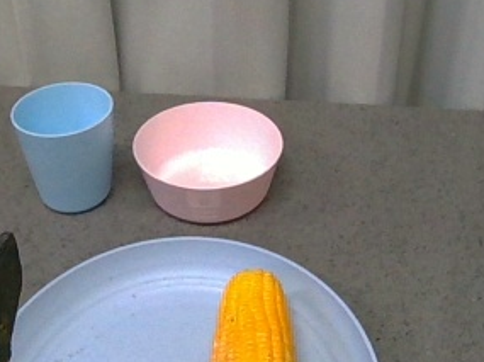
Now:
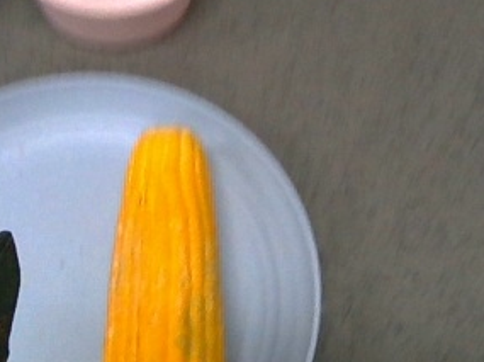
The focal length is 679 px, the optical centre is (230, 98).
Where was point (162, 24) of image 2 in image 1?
[246, 205]
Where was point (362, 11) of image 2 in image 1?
[413, 196]
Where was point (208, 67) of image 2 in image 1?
[284, 239]
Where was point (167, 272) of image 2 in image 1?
out of view
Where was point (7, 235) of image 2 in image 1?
on the gripper
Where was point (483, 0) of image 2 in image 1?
out of view
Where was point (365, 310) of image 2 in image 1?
out of view
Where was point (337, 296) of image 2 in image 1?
out of view
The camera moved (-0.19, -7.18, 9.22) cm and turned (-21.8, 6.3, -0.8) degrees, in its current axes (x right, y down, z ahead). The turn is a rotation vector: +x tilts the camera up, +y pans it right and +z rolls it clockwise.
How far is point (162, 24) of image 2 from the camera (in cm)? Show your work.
Match in image 1: (246, 205)
Lens distortion: small
Corrected for the turn = (246, 205) rotated by (21.8, -6.3, 0.8) degrees = (170, -57)
Disparity in y = -57 - 24 = -81 px
Pixels from centre = -57 - 98 = -155 px
Depth = (focal length · move down - pixels from centre · move ahead) / disparity = (679 · (-7.18) - (-155) · 9.22) / (-81) = (-4875.22 - (-1429.1)) / (-81) = -3446.12 / (-81) = 42.5 cm
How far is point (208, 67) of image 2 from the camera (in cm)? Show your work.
Match in image 1: (284, 239)
Lens distortion: small
Corrected for the turn = (284, 239) rotated by (21.8, -6.3, 0.8) degrees = (208, -23)
Disparity in y = -23 - 67 = -90 px
Pixels from centre = -23 - 98 = -121 px
Depth = (focal length · move down - pixels from centre · move ahead) / disparity = (679 · (-7.18) - (-121) · 9.22) / (-90) = (-4875.22 - (-1115.62)) / (-90) = -3759.6 / (-90) = 41.8 cm
